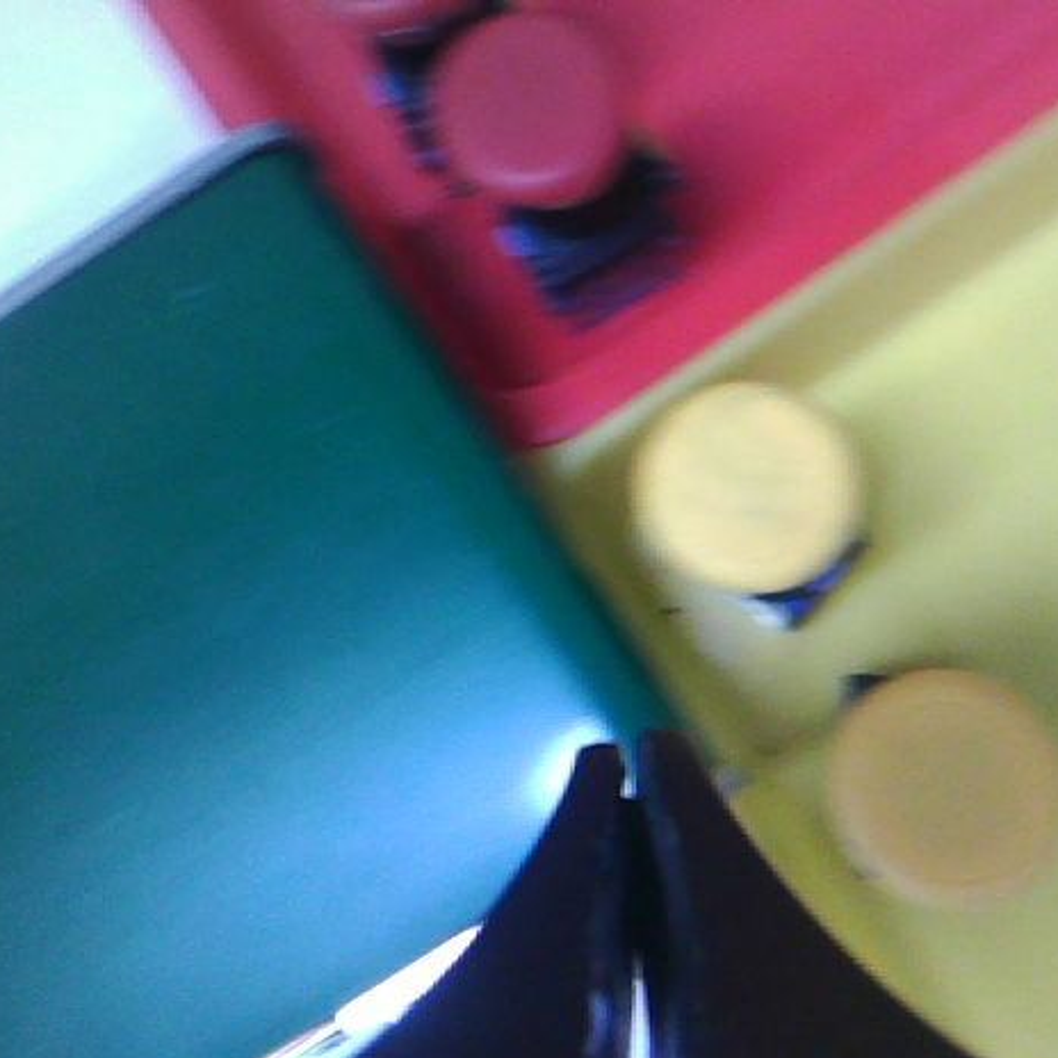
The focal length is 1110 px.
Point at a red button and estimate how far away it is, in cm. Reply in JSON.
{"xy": [527, 124], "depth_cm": 19.9}
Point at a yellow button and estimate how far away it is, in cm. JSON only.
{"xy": [947, 774], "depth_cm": 18.4}
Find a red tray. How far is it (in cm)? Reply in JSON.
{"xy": [810, 119], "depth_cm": 27.4}
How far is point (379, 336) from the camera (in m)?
0.206
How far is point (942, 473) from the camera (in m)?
0.257
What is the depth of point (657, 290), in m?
0.261
